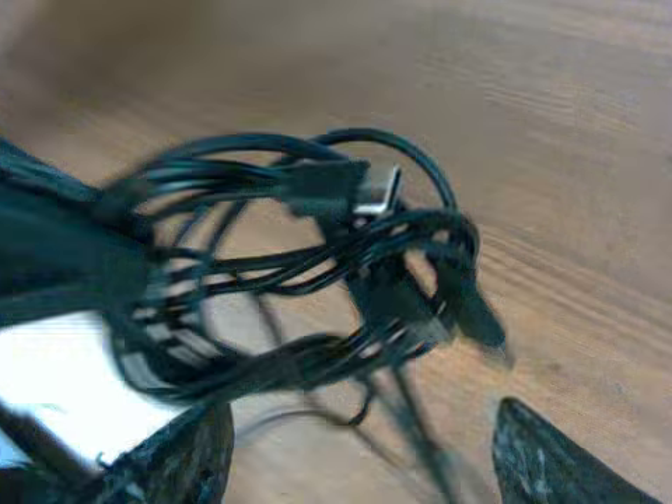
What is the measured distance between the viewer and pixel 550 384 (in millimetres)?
323

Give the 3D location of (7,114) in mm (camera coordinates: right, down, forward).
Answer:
(-456, -192, 660)

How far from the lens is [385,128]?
1.516 feet

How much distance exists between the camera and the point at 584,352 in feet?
1.07

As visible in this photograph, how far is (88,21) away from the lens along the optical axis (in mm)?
702

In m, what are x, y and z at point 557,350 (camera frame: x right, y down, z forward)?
(0.168, 0.074, 0.331)

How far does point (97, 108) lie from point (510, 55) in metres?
0.51

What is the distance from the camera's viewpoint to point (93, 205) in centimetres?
10.9

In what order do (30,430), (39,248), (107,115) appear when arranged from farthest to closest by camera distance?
(107,115), (30,430), (39,248)

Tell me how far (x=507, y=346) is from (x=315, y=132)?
0.29 meters

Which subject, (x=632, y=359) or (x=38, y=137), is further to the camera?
(x=38, y=137)

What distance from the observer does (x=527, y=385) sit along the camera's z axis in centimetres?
32.8

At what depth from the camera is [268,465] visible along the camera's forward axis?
362 mm

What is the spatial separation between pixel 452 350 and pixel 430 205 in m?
0.13

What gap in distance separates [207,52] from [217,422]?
0.60 metres

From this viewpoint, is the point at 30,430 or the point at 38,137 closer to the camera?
the point at 30,430

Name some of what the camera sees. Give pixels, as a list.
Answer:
- looped cables (331, 273)

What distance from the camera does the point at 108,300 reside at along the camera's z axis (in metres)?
0.12
